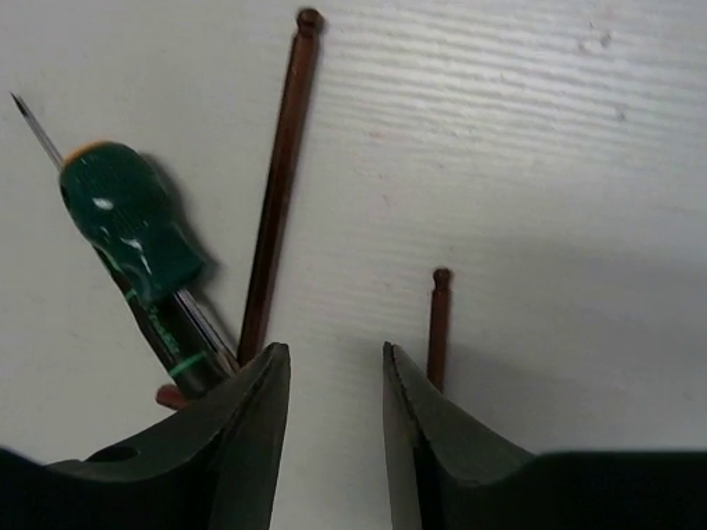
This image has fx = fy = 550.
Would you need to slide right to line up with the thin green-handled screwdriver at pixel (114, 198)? no
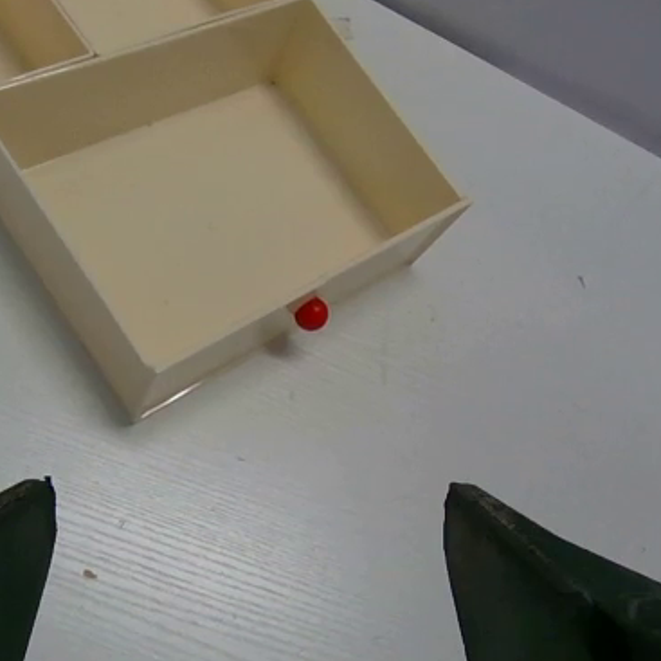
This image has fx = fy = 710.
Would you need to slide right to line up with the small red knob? yes
